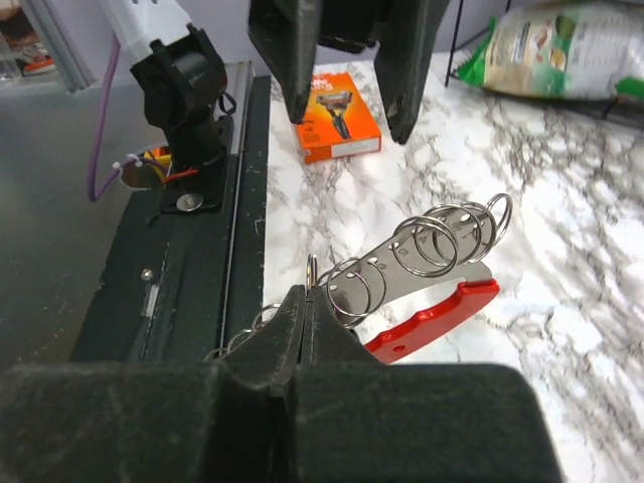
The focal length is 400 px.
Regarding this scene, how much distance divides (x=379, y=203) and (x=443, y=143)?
0.140 metres

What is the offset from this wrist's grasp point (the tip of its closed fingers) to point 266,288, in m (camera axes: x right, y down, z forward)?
(-0.048, 0.022, 0.219)

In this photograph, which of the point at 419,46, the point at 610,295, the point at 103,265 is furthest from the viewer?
the point at 103,265

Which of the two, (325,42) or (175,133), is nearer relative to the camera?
(325,42)

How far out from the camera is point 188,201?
0.447m

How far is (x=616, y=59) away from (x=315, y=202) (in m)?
0.384

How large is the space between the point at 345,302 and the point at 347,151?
367 millimetres

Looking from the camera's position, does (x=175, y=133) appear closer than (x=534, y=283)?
No

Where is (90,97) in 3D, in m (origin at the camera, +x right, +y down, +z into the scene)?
(-0.396, -0.247, 0.660)

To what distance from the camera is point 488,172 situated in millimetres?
457

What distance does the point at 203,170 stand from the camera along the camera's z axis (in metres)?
0.485

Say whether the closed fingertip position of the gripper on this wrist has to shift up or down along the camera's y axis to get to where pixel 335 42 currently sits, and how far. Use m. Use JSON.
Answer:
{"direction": "up", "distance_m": 0.123}

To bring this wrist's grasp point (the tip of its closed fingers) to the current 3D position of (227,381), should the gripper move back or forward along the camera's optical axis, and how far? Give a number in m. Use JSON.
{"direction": "back", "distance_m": 0.109}

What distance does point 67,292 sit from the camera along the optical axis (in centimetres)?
37.8

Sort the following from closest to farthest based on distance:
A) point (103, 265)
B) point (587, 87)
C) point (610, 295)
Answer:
point (610, 295) → point (103, 265) → point (587, 87)

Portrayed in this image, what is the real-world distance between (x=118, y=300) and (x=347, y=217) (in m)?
0.238

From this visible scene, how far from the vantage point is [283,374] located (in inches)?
2.80

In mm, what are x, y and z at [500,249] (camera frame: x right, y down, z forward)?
(170, 5, 380)

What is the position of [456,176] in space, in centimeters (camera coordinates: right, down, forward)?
(15.3, -7.8, 45.7)

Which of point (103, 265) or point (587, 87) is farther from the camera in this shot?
point (587, 87)

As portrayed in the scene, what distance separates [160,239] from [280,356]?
0.373m

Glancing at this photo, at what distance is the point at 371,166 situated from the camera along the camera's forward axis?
480mm

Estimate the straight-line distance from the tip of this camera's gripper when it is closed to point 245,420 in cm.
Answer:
10.2

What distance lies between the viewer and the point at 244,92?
2.066ft

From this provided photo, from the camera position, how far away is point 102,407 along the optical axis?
0.105 feet

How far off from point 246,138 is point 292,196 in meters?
0.148

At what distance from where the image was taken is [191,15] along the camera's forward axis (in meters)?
0.644
